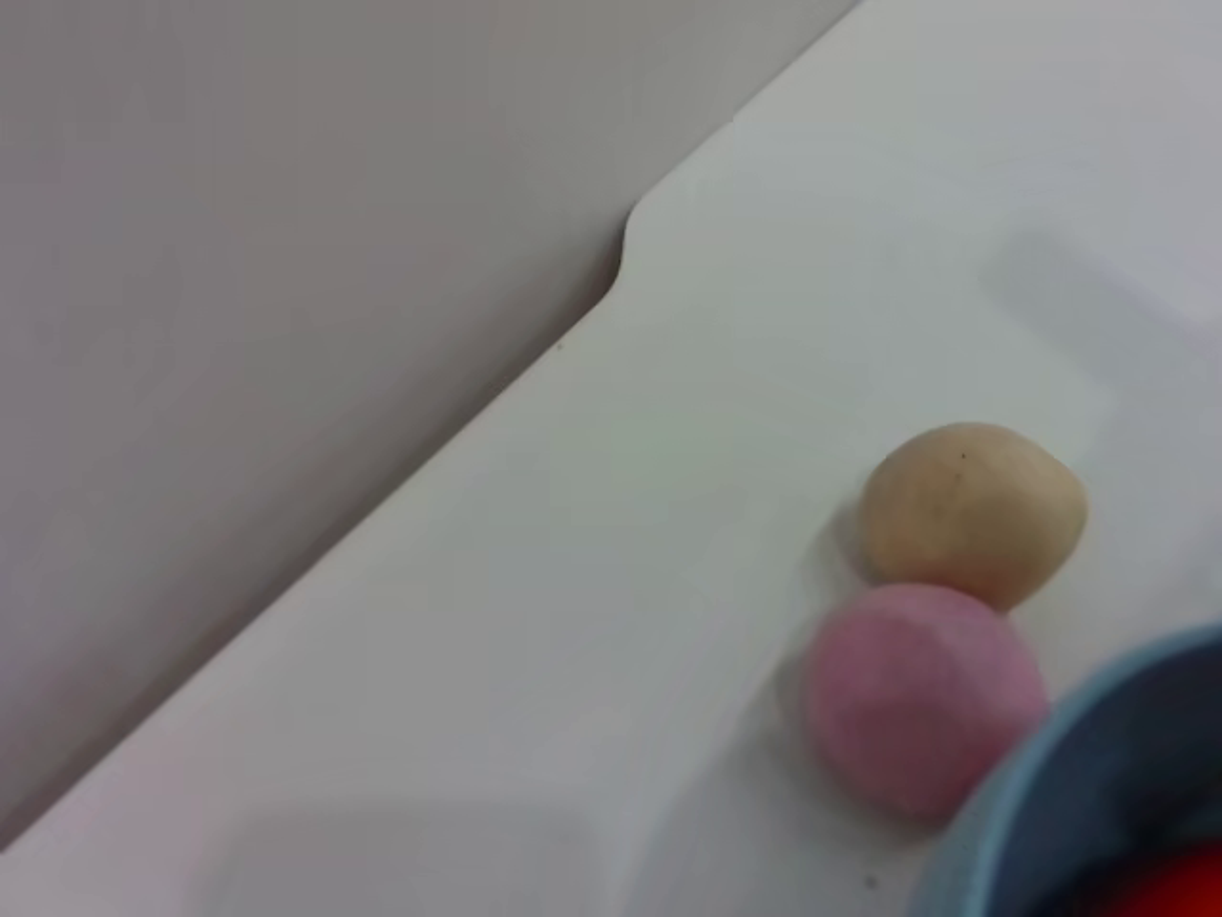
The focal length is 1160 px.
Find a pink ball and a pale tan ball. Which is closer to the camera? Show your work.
Pink ball: at (923, 686), depth ≈ 29.8 cm
Pale tan ball: at (969, 511), depth ≈ 33.1 cm
Comparison: 29.8 < 33.1
Closer to the camera: pink ball
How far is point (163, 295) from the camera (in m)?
0.304
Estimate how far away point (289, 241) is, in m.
0.332
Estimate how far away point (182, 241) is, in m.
0.300
